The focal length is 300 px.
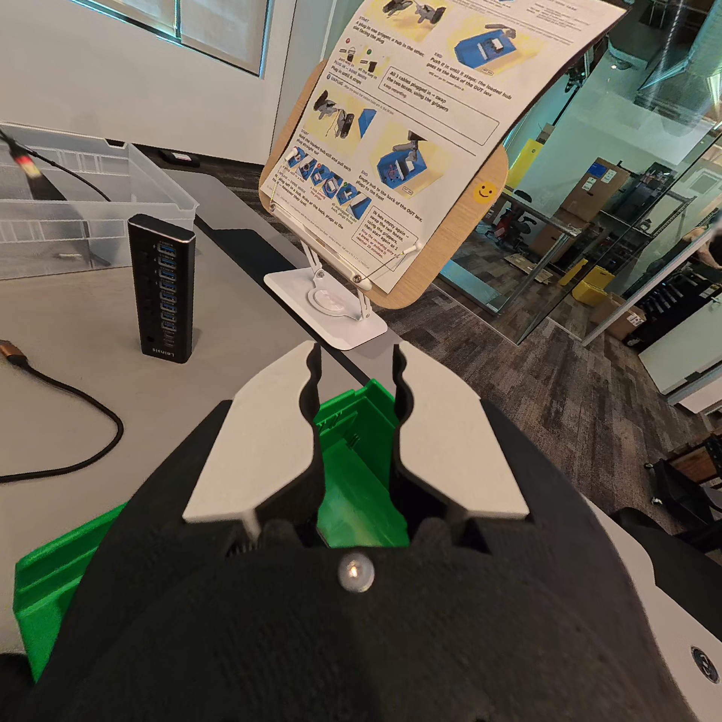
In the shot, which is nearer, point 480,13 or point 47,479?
point 47,479

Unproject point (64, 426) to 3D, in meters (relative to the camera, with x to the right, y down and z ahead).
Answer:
(-0.278, 0.062, 0.284)

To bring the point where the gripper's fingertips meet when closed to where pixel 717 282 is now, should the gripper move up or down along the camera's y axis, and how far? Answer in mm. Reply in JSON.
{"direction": "up", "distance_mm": 867}

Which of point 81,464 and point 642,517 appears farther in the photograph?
point 642,517

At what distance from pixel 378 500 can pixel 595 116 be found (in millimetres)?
6804

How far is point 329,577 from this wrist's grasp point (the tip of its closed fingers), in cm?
10.4

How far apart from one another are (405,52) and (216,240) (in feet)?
1.429

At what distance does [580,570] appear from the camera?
0.054m

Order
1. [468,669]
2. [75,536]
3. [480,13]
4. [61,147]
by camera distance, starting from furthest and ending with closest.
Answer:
1. [61,147]
2. [480,13]
3. [75,536]
4. [468,669]

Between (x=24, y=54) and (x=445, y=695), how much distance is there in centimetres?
319.7

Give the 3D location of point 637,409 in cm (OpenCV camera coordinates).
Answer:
(244.4, 43.0, 267.4)

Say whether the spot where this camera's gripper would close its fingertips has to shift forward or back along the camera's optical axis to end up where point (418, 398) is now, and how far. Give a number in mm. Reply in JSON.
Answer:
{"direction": "back", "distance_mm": 51}

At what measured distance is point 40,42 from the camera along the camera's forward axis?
177.9 cm

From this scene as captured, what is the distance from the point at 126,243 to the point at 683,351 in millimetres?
4770

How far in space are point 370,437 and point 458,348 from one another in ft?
6.457

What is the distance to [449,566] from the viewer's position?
0.167 ft

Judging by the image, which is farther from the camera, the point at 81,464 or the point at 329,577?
the point at 81,464

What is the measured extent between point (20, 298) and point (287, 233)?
2.319 meters

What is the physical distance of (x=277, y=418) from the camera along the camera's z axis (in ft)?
0.285

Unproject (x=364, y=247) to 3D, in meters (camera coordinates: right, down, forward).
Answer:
(0.004, -0.158, 0.423)

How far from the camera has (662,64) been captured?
13.291 feet

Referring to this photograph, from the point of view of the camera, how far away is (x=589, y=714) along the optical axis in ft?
0.122

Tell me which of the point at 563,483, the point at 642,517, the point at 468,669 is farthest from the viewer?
the point at 642,517

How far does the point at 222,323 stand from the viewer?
1.490ft

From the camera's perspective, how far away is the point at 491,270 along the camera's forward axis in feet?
13.357

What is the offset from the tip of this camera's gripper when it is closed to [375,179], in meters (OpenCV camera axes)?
(0.021, -0.240, 0.266)

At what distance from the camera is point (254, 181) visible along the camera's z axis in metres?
2.975
